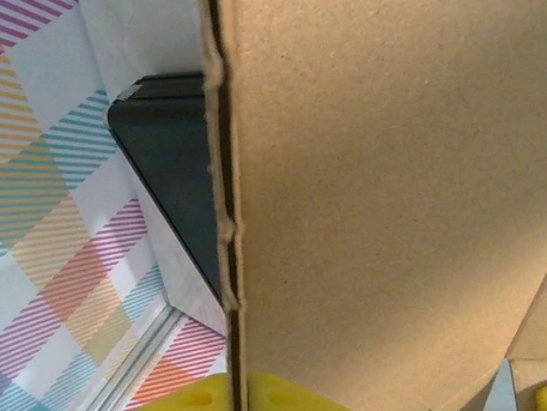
Q1. So how far away from us is the spot at pixel (442, 265) in this picture in meters? Reply in plain English.
A1. Depth: 0.125 m.

Q2. how far away is the spot at pixel (80, 388) from the camera in this shot
Measure in meters. Reply in plain English.
A2. It's roughly 0.692 m from the lens.

Q3. Which is farther away in this picture, the spot at pixel (470, 242) or the spot at pixel (152, 74)? Reply in plain English.
A3. Looks like the spot at pixel (152, 74).

